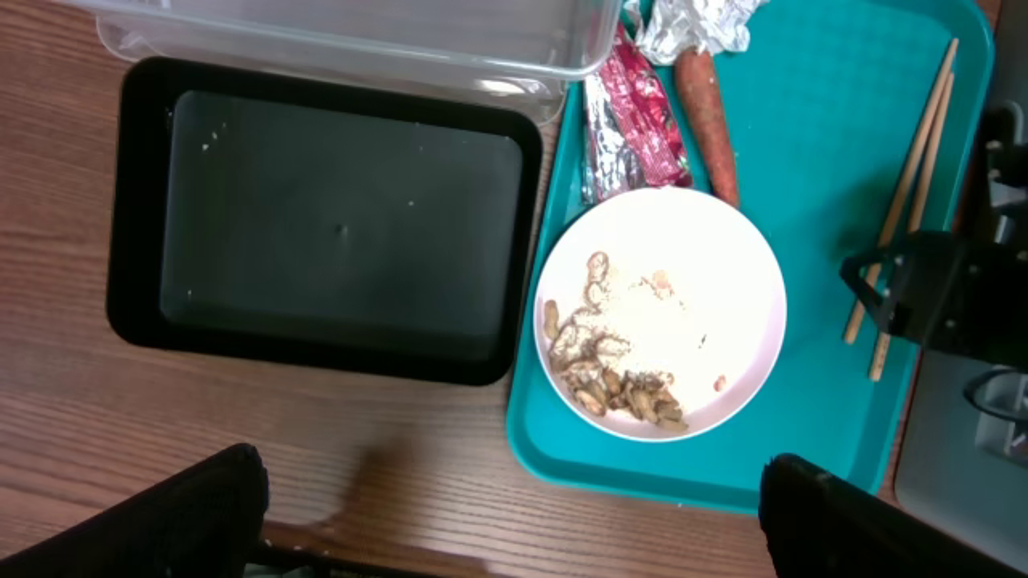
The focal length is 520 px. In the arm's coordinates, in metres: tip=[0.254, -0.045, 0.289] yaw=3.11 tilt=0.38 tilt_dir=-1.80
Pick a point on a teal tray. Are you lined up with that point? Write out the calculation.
Teal tray: pixel (826, 89)
Going straight down, the gripper lands at: (481, 303)
Offset right in the image ≈ 0.257 m
Offset up in the image ≈ 0.163 m
Image right, in the arm's axes = (cos(yaw), sin(yaw)) = (cos(3.11), sin(3.11)) = (-1.000, 0.032)
Image up, in the arm's axes = (-sin(yaw), cos(yaw)) = (-0.032, -1.000)
Move = offset right * image right + offset up * image up = 0.257 * (-1.000, 0.032) + 0.163 * (-0.032, -1.000) = (-0.262, -0.155) m
New position = tip + move = (0.254, -0.045) + (-0.262, -0.155) = (-0.008, -0.200) m
Distance to move = sqrt((-0.262)^2 + (-0.155)^2) = 0.304 m
Lined up (within 0.02 m)? 0.304 >= 0.02, so no
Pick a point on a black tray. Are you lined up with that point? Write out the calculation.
Black tray: pixel (326, 201)
Going straight down, the gripper lands at: (481, 303)
Offset right in the image ≈ -0.112 m
Offset up in the image ≈ 0.072 m
Image right, in the arm's axes = (cos(yaw), sin(yaw)) = (cos(3.11), sin(3.11)) = (-1.000, 0.032)
Image up, in the arm's axes = (-sin(yaw), cos(yaw)) = (-0.032, -1.000)
Move = offset right * image right + offset up * image up = -0.112 * (-1.000, 0.032) + 0.072 * (-0.032, -1.000) = (0.110, -0.076) m
New position = tip + move = (0.254, -0.045) + (0.110, -0.076) = (0.364, -0.121) m
Distance to move = sqrt(0.110^2 + (-0.076)^2) = 0.134 m
Lined up (within 0.02 m)? 0.134 >= 0.02, so no
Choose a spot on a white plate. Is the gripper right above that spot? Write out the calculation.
White plate: pixel (669, 230)
Going straight down, the gripper lands at: (481, 303)
Offset right in the image ≈ 0.136 m
Offset up in the image ≈ 0.055 m
Image right, in the arm's axes = (cos(yaw), sin(yaw)) = (cos(3.11), sin(3.11)) = (-1.000, 0.032)
Image up, in the arm's axes = (-sin(yaw), cos(yaw)) = (-0.032, -1.000)
Move = offset right * image right + offset up * image up = 0.136 * (-1.000, 0.032) + 0.055 * (-0.032, -1.000) = (-0.138, -0.051) m
New position = tip + move = (0.254, -0.045) + (-0.138, -0.051) = (0.116, -0.096) m
Distance to move = sqrt((-0.138)^2 + (-0.051)^2) = 0.147 m
Lined up (within 0.02 m)? 0.147 >= 0.02, so no
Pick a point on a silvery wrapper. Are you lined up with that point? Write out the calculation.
Silvery wrapper: pixel (701, 24)
Going straight down, the gripper lands at: (481, 303)
Offset right in the image ≈ 0.145 m
Offset up in the image ≈ 0.193 m
Image right, in the arm's axes = (cos(yaw), sin(yaw)) = (cos(3.11), sin(3.11)) = (-1.000, 0.032)
Image up, in the arm's axes = (-sin(yaw), cos(yaw)) = (-0.032, -1.000)
Move = offset right * image right + offset up * image up = 0.145 * (-1.000, 0.032) + 0.193 * (-0.032, -1.000) = (-0.151, -0.188) m
New position = tip + move = (0.254, -0.045) + (-0.151, -0.188) = (0.103, -0.233) m
Distance to move = sqrt((-0.151)^2 + (-0.188)^2) = 0.241 m
Lined up (within 0.02 m)? 0.241 >= 0.02, so no
